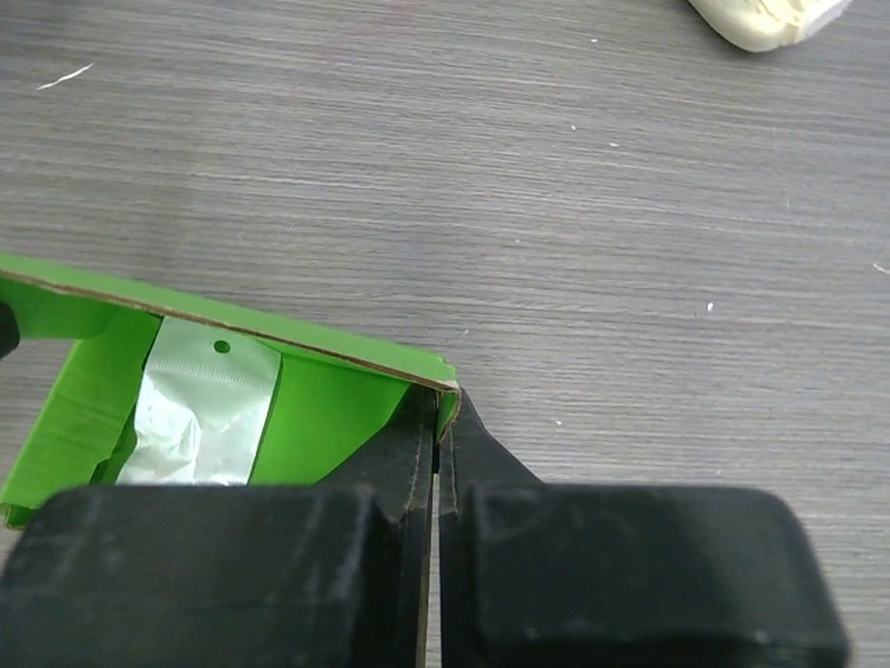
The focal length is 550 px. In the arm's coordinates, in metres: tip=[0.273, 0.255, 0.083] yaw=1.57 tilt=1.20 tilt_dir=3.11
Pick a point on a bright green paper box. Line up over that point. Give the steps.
Bright green paper box: at (344, 382)
Spot straight below the gripper: (436, 399)
Error right in the picture ≈ -0.028 m
Error up in the picture ≈ 0.010 m
Picture right, in the arm's axes = (cos(yaw), sin(yaw)) = (cos(1.57), sin(1.57)) = (0.001, 1.000)
Picture up, in the arm's axes = (-sin(yaw), cos(yaw)) = (-1.000, 0.001)
Move = error right × picture right + error up × picture up = -0.028 × (0.001, 1.000) + 0.010 × (-1.000, 0.001) = (-0.010, -0.028) m
Target = tip + move = (0.273, 0.255) + (-0.010, -0.028) = (0.263, 0.227) m
Distance to move = √((-0.010)² + (-0.028)²) = 0.030 m
Lined up before the move (within 0.02 m)? 0.030 ≥ 0.02, so no
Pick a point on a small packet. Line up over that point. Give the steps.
Small packet: at (209, 376)
Spot straight below the gripper: (436, 399)
Error right in the picture ≈ -0.068 m
Error up in the picture ≈ 0.010 m
Picture right, in the arm's axes = (cos(yaw), sin(yaw)) = (cos(1.57), sin(1.57)) = (0.001, 1.000)
Picture up, in the arm's axes = (-sin(yaw), cos(yaw)) = (-1.000, 0.001)
Move = error right × picture right + error up × picture up = -0.068 × (0.001, 1.000) + 0.010 × (-1.000, 0.001) = (-0.010, -0.068) m
Target = tip + move = (0.273, 0.255) + (-0.010, -0.068) = (0.263, 0.187) m
Distance to move = √((-0.010)² + (-0.068)²) = 0.069 m
Lined up before the move (within 0.02 m)? 0.069 ≥ 0.02, so no
